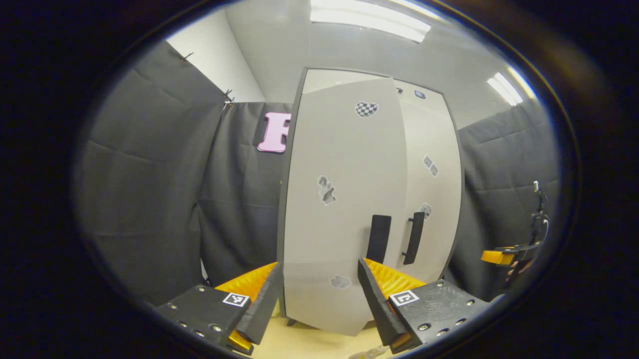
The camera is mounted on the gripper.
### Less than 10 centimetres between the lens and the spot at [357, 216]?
no

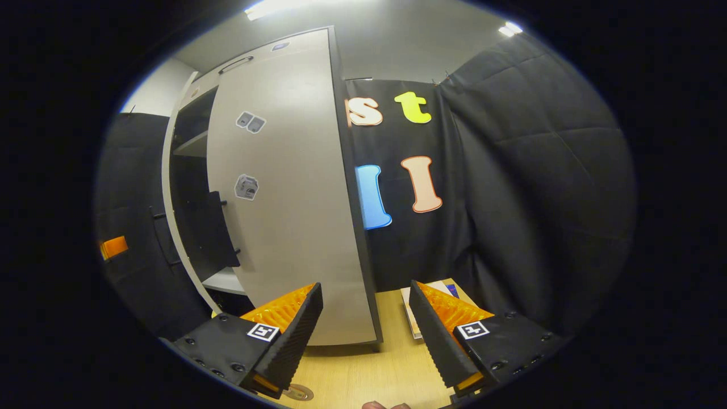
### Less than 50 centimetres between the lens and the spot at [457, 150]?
no

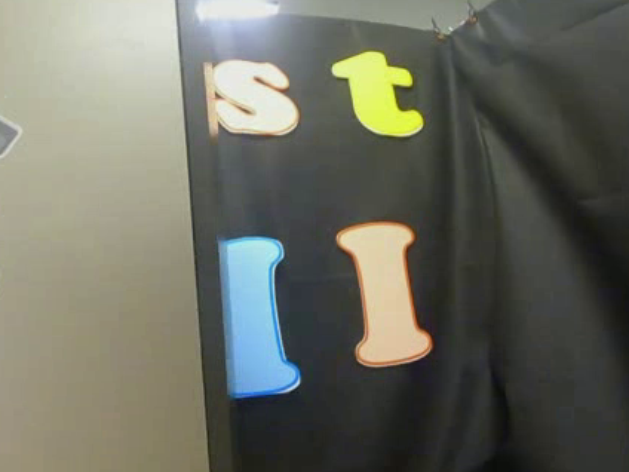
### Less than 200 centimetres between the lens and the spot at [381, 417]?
yes

